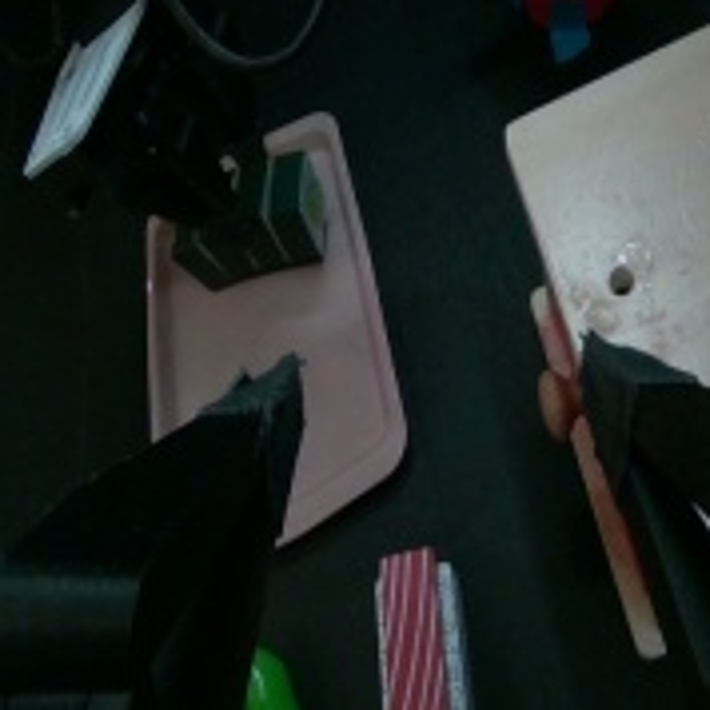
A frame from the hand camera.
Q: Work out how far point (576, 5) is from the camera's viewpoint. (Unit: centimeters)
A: About 38.0 cm
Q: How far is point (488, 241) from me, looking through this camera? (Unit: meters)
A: About 0.378 m
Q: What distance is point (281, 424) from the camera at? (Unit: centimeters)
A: About 10.5 cm
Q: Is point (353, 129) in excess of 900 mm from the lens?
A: No
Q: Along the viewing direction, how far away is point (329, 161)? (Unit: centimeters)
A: About 44.1 cm
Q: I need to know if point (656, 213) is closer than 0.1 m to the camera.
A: No
